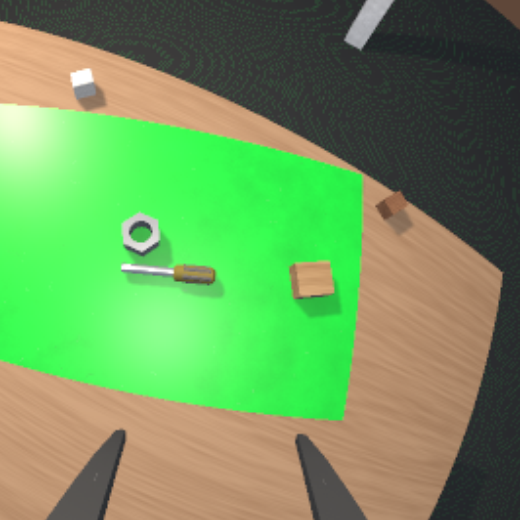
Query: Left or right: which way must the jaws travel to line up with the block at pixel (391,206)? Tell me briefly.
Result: Going by the photo, right.
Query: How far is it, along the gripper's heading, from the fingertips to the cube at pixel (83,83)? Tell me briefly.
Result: The cube at pixel (83,83) is 35.1cm ahead.
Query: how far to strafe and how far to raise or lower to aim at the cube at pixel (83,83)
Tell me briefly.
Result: I'd say 16.6cm to the left and 20.4cm up.
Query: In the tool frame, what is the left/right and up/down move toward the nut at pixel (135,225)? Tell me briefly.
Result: Go 8.5cm to the left and 2.7cm up.
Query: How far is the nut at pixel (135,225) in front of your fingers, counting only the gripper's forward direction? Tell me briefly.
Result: It's 28.4cm.
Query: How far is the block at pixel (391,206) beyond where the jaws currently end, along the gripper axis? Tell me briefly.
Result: Estimated 33.5cm.
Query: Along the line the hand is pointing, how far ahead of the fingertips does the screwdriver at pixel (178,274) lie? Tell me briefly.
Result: Looks like 25.6cm.
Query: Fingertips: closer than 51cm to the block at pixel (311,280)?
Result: Yes
